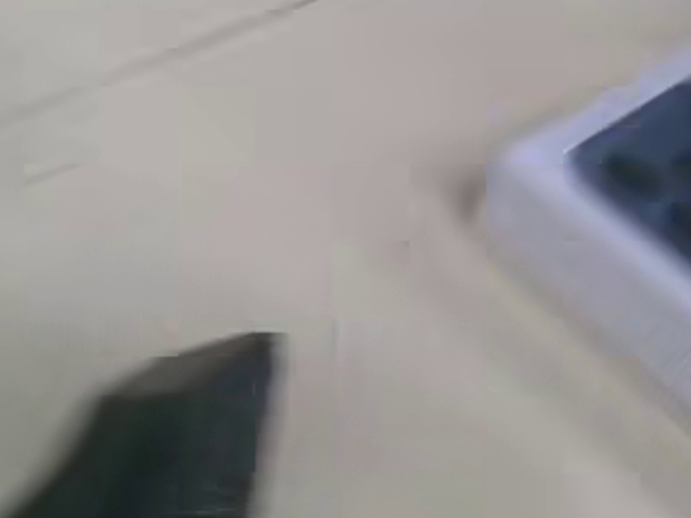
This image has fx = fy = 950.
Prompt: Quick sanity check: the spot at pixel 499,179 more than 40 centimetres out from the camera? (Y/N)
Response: N

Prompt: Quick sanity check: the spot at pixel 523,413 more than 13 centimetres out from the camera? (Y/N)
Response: Y

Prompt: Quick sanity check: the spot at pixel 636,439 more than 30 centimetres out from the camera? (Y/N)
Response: N

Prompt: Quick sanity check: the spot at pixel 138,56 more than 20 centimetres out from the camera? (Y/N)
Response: Y

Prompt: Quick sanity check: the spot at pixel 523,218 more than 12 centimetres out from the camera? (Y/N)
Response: Y

